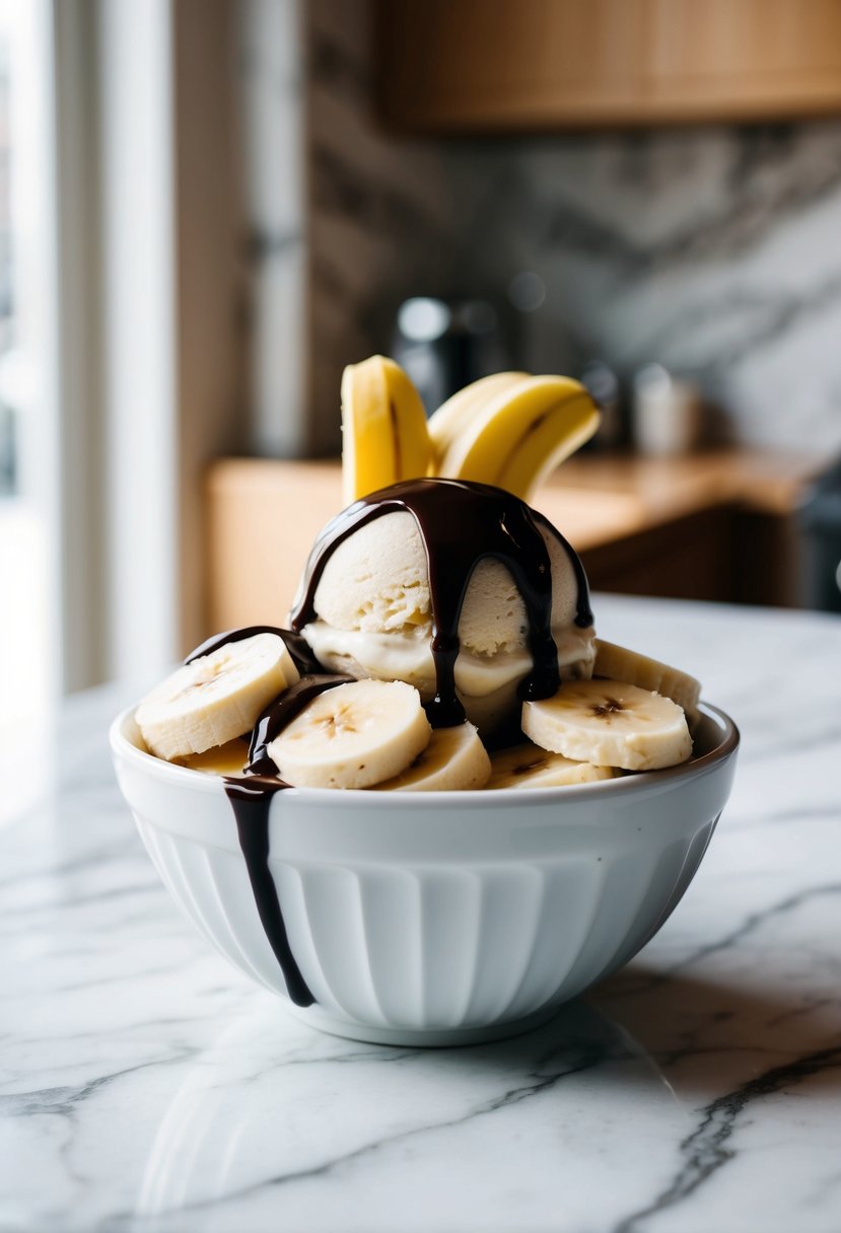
How long is the banana slice on ice cream at (610, 725) physically?
=> about 3.6 centimetres
Roughly how long would you say the bowl rim is?
=> about 12.7 centimetres
From end to end, how long is the sliced banana at (215, 697)?
=> about 3.7 centimetres
